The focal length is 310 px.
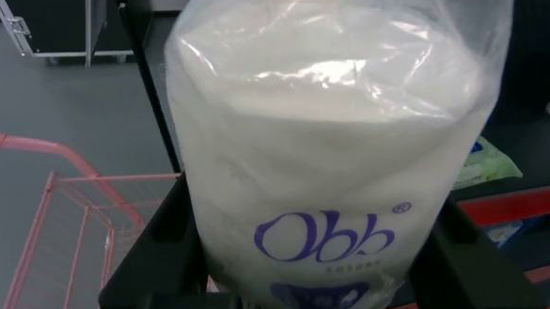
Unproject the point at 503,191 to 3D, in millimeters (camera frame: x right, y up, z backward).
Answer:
(329, -53, -435)

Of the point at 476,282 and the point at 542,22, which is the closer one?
the point at 476,282

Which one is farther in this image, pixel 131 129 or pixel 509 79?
pixel 131 129

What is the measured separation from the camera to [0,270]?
133.1 cm

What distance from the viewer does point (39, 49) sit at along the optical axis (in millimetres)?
2209

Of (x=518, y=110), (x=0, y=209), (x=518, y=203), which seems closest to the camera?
(x=518, y=203)

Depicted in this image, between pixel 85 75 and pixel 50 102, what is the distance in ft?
1.151

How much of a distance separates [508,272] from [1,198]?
2.083 metres

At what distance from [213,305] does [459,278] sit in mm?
61

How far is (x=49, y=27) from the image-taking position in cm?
211.4

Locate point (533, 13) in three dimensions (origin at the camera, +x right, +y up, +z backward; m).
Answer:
(0.512, 0.279, -0.605)

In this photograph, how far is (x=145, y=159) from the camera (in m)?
1.804

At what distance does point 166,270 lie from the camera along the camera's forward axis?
7.9 centimetres

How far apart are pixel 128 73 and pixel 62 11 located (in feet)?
1.767

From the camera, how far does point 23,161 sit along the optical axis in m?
1.727

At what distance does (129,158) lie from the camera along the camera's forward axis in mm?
1798

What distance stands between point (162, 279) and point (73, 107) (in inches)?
95.89

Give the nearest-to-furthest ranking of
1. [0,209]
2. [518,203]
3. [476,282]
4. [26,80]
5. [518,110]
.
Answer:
[476,282], [518,203], [518,110], [0,209], [26,80]

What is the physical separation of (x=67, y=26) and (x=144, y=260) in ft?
8.638

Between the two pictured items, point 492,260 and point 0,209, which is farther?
point 0,209

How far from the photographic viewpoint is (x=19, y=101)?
209.8 centimetres

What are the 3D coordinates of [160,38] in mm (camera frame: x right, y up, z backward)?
(-1044, 1059, -2827)

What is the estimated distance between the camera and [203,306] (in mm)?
69
